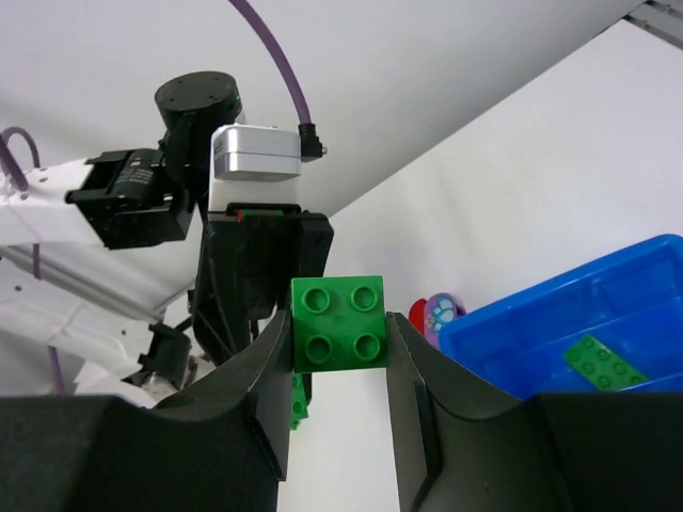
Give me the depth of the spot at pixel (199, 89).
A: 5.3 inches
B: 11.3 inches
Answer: B
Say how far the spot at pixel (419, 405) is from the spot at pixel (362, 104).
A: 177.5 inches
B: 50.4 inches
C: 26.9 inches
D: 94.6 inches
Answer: C
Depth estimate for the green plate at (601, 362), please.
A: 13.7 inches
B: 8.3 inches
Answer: A
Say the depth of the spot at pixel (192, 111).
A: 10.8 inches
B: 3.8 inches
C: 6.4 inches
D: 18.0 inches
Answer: A
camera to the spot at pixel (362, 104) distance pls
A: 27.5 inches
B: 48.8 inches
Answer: A
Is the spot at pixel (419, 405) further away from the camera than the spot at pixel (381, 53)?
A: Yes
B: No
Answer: B
